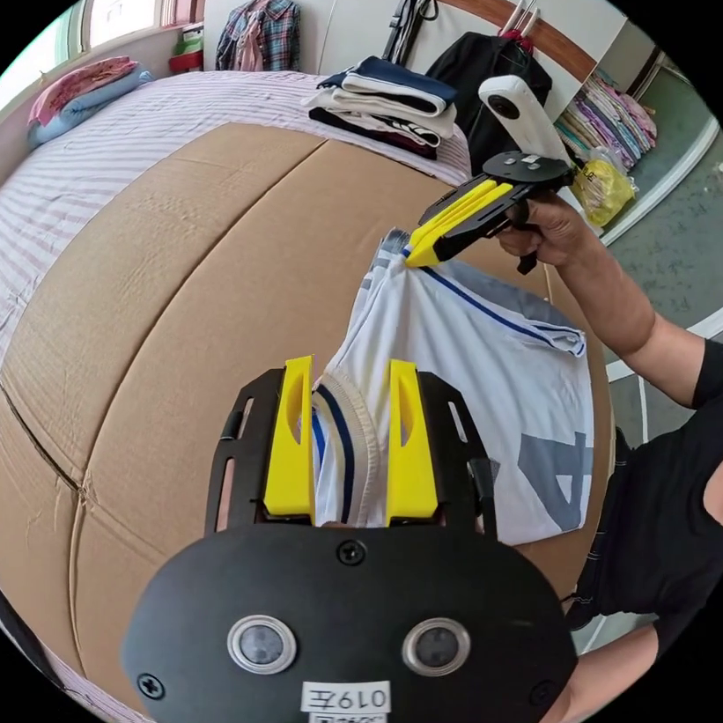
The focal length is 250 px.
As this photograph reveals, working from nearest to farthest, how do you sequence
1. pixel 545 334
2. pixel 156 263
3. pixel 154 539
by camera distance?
pixel 154 539 < pixel 156 263 < pixel 545 334

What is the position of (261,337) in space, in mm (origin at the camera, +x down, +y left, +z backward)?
(-30, 124, -292)

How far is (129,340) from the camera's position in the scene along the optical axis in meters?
0.24

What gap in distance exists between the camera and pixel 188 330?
268 millimetres

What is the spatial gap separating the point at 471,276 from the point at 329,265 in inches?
9.89

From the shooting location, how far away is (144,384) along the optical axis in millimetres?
231

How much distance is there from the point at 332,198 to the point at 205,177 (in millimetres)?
273

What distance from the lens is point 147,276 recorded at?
26.9 centimetres

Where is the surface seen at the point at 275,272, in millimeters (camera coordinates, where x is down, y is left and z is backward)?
(-127, 122, -326)

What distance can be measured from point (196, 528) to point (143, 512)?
0.240 feet

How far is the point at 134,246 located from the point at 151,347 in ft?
0.68

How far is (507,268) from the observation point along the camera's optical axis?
18.75 inches

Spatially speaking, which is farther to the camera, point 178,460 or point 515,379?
point 515,379

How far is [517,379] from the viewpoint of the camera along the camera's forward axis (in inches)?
13.79

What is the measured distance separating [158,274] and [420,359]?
0.39 metres

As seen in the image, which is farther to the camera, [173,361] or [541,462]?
[541,462]

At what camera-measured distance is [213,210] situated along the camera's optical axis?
1.099ft

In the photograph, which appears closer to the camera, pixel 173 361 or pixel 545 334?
pixel 173 361

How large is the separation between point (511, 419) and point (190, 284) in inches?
19.95

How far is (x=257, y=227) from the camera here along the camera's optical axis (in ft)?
1.13

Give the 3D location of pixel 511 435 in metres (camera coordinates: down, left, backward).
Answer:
(0.110, -0.226, -0.327)

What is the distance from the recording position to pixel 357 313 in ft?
1.08

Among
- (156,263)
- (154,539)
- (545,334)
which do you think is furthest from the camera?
(545,334)
